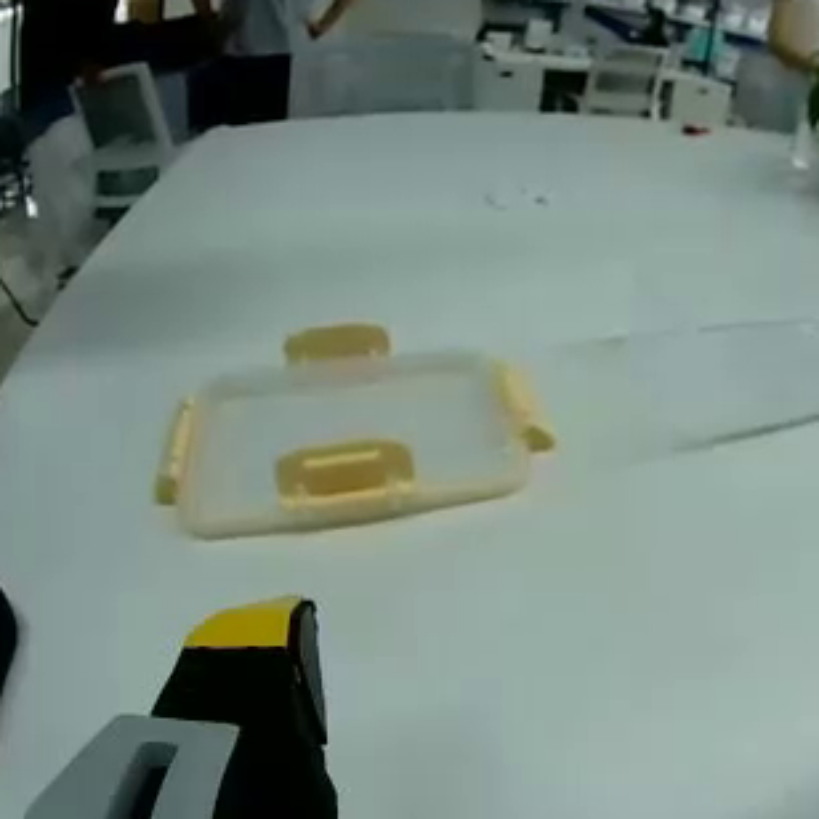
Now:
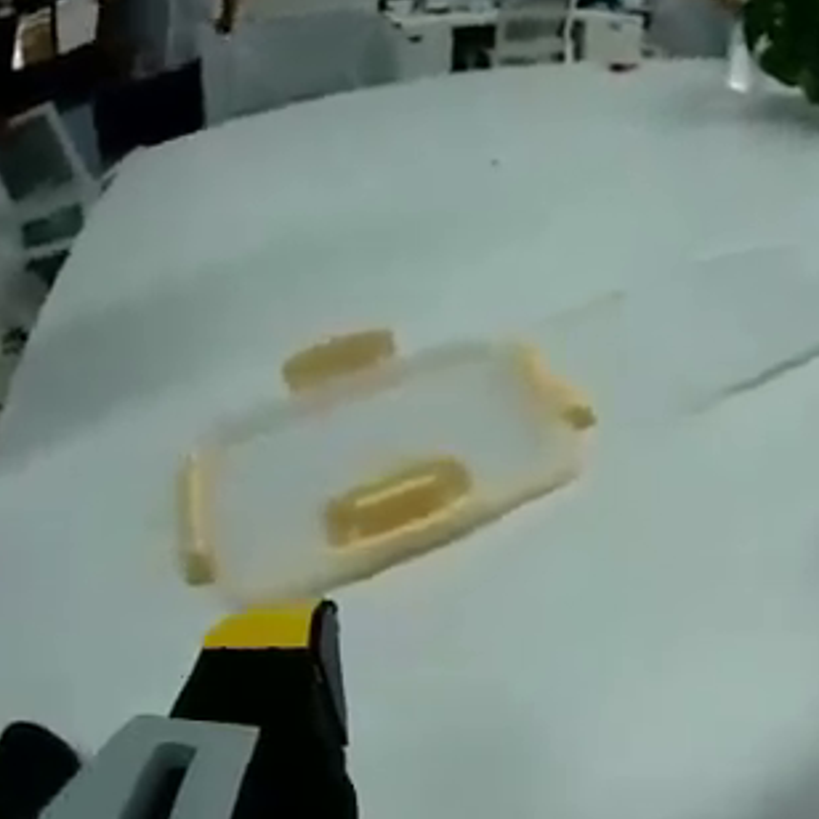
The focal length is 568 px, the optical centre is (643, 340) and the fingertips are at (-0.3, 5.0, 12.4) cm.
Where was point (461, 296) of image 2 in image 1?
[473, 313]
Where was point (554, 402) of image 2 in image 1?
[516, 422]
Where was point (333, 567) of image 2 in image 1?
[281, 515]
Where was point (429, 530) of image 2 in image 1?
[371, 504]
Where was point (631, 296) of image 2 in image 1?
[635, 341]
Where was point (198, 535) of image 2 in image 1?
[174, 464]
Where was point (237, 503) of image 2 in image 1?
[216, 448]
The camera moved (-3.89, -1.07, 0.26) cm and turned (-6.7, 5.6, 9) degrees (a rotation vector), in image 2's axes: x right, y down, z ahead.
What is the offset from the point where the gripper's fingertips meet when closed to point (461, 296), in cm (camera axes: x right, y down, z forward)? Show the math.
Match in image 1: (473, 313)
Lens distortion: small
Corrected for the turn = (473, 313) rotated by (6.7, -5.6, -9) degrees = (401, 277)
Disparity in x = 401 − 461 = -60 px
Pixels from centre = 401 − 643 = -242 px
Depth = (focal length × move right − pixels from centre × move ahead) / disparity = (568 × (-3.89) − (-242) × 0.26) / (-60) = (-2209.52 − (-62.92)) / (-60) = -2146.6 / (-60) = 35.8 cm
Right of the camera ≈ -12.0 cm
Down from the camera ≈ -2.9 cm
Offset = (right, down, depth) − fingertips = (-12.0, -2.9, 35.8) − (-0.3, 5.0, 12.4) = (-11.7, -7.9, 23.4) cm
Between the fingers? no
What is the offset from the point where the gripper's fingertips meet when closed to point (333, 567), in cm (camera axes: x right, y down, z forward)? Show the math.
Match in image 1: (281, 515)
Lens distortion: too large to triangulate
Depth by eye ≈ 18.2 cm
Right of the camera ≈ -12.0 cm
Down from the camera ≈ 8.8 cm
Offset = (right, down, depth) − fingertips = (-12.0, 8.8, 18.2) − (-0.3, 5.0, 12.4) = (-11.7, 3.8, 5.8) cm
Between the fingers? no
